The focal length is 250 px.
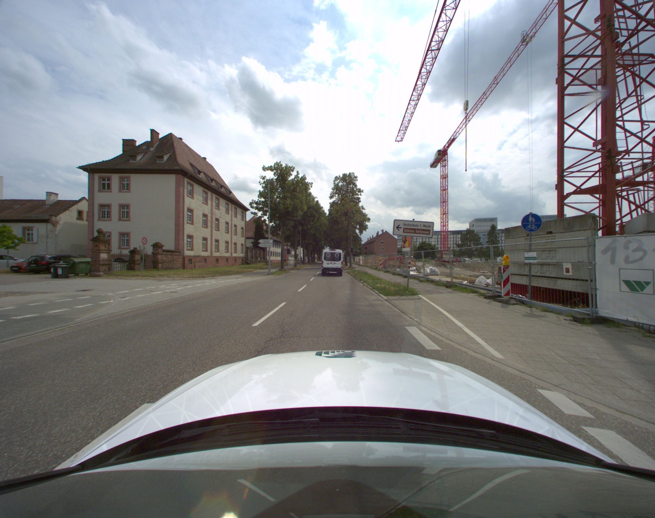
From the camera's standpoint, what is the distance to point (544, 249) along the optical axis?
931 centimetres

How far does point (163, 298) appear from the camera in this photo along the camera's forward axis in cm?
954

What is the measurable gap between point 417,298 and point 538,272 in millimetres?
4788

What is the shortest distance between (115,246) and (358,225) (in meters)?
33.1

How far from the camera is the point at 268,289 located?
12.1 metres

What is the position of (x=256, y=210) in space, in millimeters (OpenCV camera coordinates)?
(-8790, -5360, 28429)

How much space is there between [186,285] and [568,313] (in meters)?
16.2

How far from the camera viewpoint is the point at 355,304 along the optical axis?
854 centimetres

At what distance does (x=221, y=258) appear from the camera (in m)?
40.2

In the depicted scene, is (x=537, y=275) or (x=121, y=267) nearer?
(x=537, y=275)

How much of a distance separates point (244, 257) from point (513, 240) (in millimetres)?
48038

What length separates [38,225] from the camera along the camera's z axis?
2869cm

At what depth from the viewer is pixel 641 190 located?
28.0 ft

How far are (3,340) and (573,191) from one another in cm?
1739

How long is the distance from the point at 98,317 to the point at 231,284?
7763 mm

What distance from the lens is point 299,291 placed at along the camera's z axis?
37.6 feet

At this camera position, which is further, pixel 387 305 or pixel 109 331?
pixel 387 305

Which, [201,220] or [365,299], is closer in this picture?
[365,299]

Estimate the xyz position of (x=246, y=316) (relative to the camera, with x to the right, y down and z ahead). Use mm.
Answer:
(-2258, 1540, 6451)

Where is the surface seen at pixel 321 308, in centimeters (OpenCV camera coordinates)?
(-32, 157, 771)

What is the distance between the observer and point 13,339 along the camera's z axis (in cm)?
496

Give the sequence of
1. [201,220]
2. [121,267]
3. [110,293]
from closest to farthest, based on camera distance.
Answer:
1. [110,293]
2. [121,267]
3. [201,220]

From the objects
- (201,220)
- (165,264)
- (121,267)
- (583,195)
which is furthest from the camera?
(201,220)
